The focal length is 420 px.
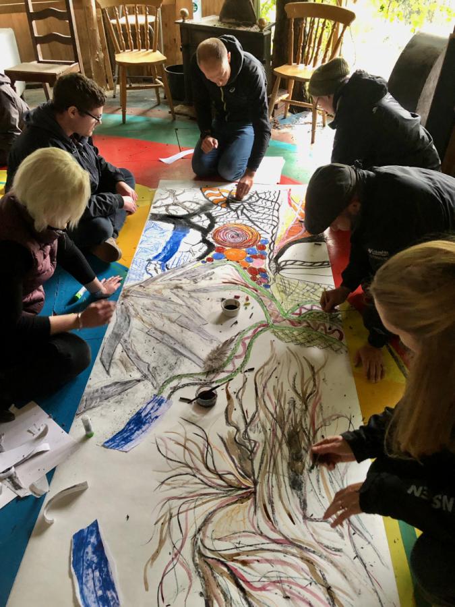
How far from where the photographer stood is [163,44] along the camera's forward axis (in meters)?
5.12

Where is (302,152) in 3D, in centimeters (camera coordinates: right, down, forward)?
(64, -128, 360)

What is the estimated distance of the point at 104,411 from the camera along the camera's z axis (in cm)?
158

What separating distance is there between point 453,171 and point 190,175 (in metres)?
1.87

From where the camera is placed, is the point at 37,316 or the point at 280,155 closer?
the point at 37,316

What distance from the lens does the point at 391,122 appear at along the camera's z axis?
2.30 meters

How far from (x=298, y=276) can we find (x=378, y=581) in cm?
139

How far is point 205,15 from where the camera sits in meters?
4.92

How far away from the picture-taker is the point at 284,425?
1.54m

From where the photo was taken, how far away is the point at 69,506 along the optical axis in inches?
51.6

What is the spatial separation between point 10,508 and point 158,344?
79cm

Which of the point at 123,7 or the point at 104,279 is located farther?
the point at 123,7

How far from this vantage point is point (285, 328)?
1918 mm

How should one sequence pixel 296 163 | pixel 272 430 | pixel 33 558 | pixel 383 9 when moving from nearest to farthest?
1. pixel 33 558
2. pixel 272 430
3. pixel 296 163
4. pixel 383 9

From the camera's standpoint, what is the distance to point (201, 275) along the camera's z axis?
2.21 m

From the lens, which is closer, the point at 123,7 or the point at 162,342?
the point at 162,342

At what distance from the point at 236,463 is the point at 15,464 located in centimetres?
74

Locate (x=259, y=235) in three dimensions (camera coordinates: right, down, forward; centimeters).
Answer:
(19, -40, 250)

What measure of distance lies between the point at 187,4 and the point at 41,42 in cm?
175

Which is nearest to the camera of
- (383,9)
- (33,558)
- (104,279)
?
(33,558)

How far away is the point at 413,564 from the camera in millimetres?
1100

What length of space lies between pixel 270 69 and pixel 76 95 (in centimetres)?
293

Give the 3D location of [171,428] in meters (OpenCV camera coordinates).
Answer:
(-0.20, 0.45, 1.52)
